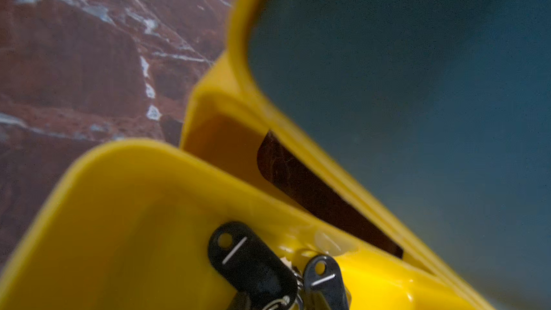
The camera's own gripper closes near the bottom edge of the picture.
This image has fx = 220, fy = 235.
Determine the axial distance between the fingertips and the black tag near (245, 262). Around 1cm forward.
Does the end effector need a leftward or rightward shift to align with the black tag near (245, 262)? My answer: left.
